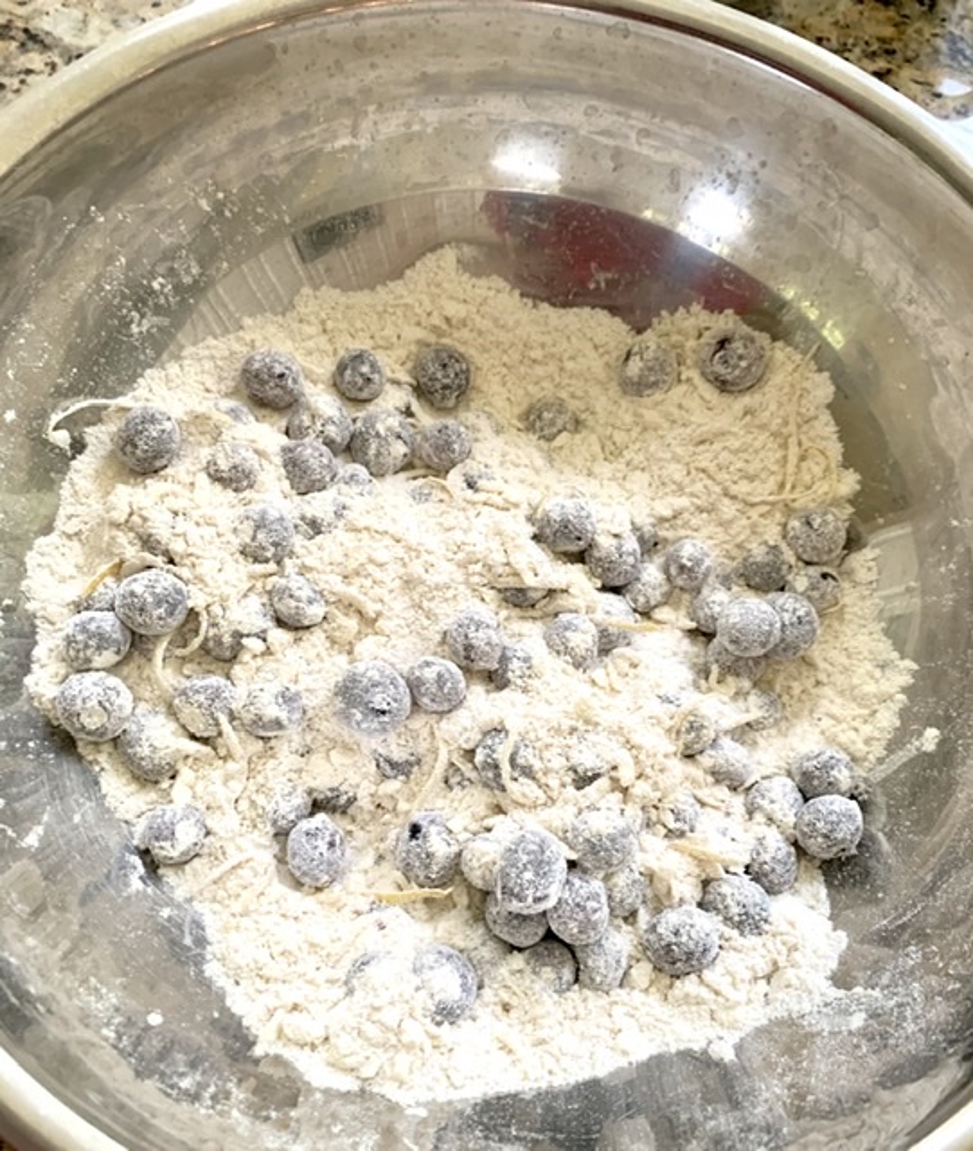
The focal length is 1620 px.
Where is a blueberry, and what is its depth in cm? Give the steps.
Pixel: (531, 873)
Opposite edges: (518, 912), (545, 831)
Span in the image = √((545 − 518)² + (912 − 831)²) = 85 px
Physical span ≈ 1.5 cm
Depth = focal length × physical span ÷ span in the image = 1620 × 1.5 ÷ 85 = 28.6 cm
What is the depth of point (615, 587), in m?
0.334
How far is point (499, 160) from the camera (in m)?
0.345
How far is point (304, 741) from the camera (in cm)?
30.8
